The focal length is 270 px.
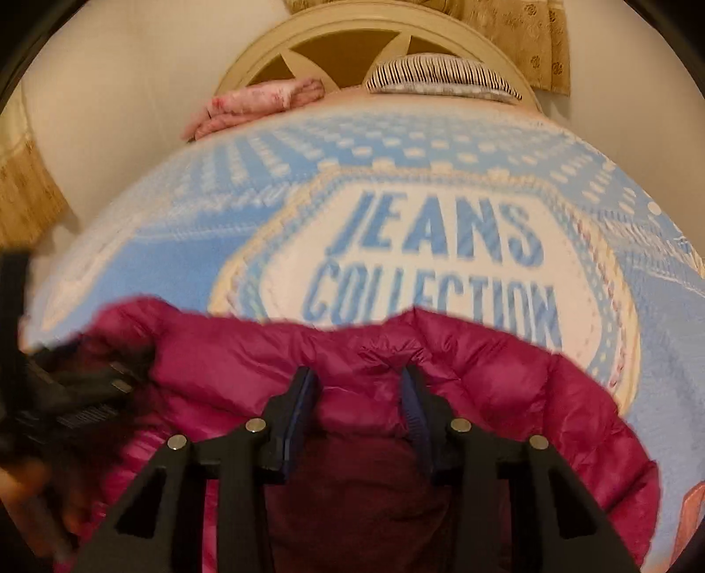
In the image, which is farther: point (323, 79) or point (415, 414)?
point (323, 79)

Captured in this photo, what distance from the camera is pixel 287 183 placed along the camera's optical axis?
304 mm

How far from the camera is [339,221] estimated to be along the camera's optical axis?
22.9cm

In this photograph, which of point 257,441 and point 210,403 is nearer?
point 257,441

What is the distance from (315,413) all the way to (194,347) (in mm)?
77

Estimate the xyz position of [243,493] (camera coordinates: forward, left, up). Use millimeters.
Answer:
(47, 26, -44)

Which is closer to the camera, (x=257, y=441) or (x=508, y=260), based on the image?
(x=257, y=441)

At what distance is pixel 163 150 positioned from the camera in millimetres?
1362

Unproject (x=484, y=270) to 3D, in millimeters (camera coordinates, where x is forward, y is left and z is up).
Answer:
(173, -88, 22)

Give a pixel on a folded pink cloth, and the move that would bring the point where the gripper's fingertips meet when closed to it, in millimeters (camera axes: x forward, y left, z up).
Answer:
(260, 102), offset (600, 345, 756)

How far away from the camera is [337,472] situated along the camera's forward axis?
90 mm

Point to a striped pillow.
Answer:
(440, 74)

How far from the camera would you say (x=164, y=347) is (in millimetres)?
129

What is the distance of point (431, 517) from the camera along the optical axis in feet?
0.245

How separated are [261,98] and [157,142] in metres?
1.280

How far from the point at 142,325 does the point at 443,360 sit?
0.178 meters

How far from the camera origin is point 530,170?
0.280 meters

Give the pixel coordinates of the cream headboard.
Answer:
(344, 31)

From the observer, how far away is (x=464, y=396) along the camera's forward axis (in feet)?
0.340

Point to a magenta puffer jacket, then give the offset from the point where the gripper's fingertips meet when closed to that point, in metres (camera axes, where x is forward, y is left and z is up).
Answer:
(484,375), offset (-0.024, -0.054, 0.005)

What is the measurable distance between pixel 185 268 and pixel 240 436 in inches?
8.43
